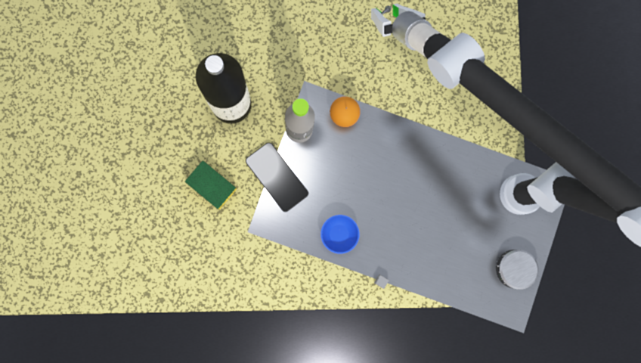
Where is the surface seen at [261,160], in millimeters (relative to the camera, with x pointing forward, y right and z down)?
(1366, -130, -45)

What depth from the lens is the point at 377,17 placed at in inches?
49.78

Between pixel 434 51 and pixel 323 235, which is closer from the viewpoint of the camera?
pixel 434 51

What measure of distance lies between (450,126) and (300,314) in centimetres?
105.3

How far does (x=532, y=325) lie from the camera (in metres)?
2.229

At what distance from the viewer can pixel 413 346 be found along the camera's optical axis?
86.73 inches

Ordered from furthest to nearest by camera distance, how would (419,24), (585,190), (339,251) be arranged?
1. (339,251)
2. (419,24)
3. (585,190)

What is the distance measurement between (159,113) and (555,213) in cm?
90.8

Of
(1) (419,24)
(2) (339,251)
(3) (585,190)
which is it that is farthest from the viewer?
(2) (339,251)

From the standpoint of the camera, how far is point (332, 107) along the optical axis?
4.421 feet

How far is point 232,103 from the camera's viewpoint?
120.1cm

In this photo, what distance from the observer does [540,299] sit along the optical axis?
2240mm

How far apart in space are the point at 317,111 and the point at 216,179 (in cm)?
27.0

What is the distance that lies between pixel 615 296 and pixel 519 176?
1172 mm

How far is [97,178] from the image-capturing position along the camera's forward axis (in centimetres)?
135.5

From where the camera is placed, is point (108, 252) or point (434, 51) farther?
point (108, 252)

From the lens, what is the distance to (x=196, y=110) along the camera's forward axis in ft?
4.526

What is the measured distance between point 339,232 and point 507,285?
14.94 inches

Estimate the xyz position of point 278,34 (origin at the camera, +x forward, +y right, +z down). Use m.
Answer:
(1.405, -0.094, -0.331)

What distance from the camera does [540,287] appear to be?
224.5cm

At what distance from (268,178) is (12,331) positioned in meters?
1.334

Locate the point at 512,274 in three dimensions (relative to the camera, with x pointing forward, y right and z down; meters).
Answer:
(1.339, 0.412, 0.199)
